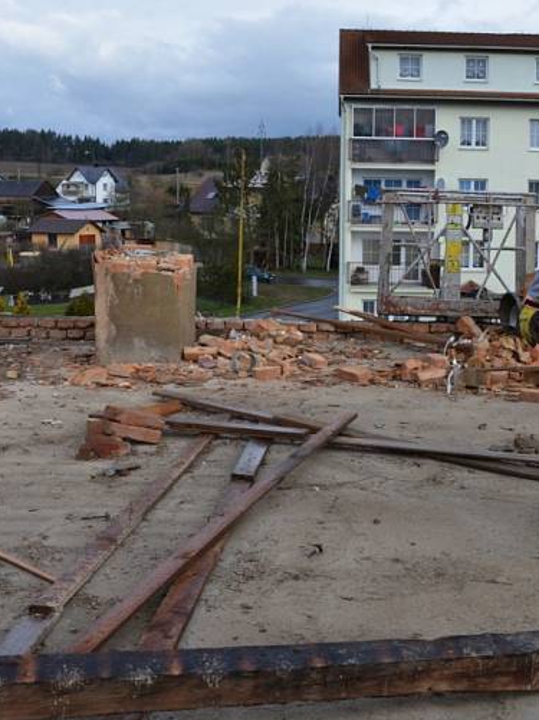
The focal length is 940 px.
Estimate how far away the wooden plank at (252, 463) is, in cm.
543.9
